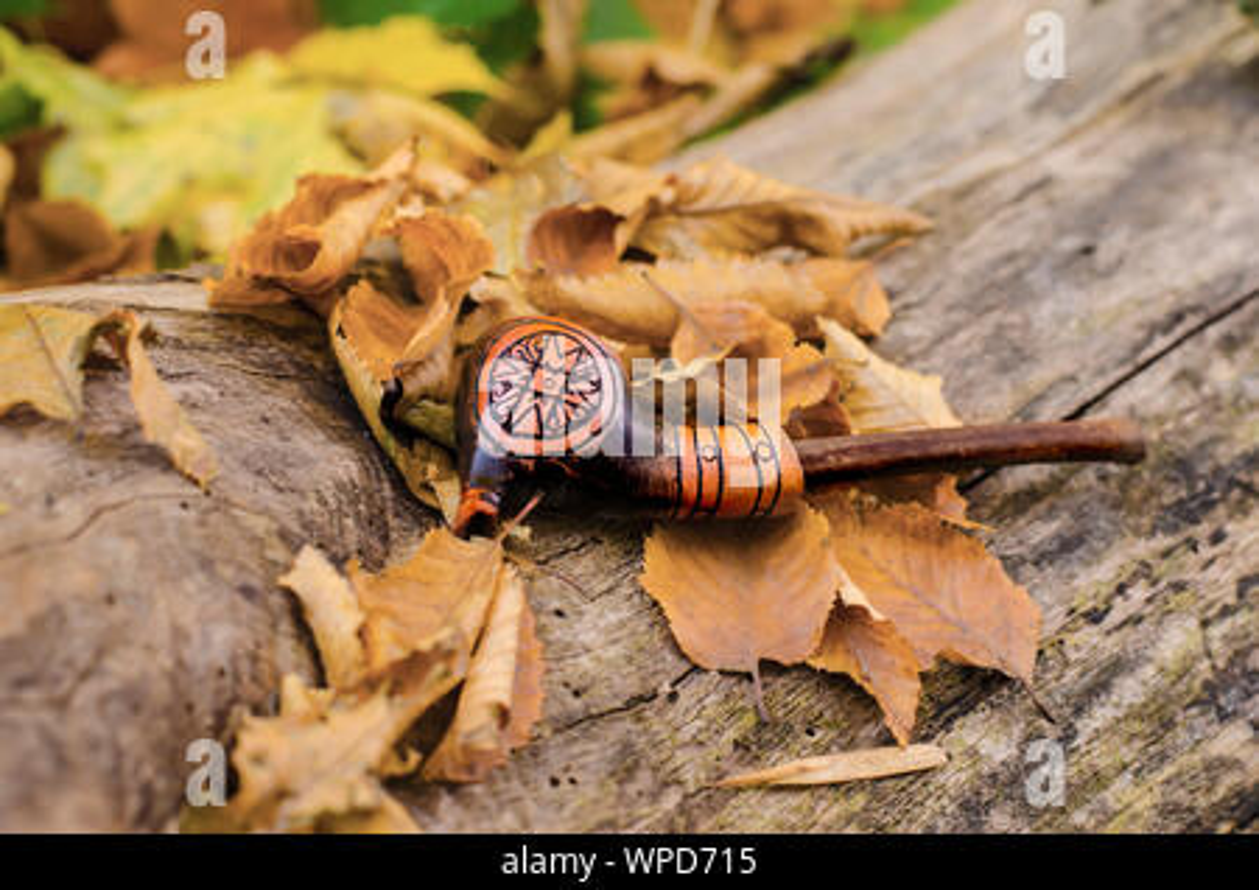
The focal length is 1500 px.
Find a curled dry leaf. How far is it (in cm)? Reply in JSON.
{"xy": [709, 284], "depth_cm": 32.1}
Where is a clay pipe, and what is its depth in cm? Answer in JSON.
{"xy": [695, 465], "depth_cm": 28.1}
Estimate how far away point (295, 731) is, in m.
0.244
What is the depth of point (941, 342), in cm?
35.1
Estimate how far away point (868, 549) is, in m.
0.295
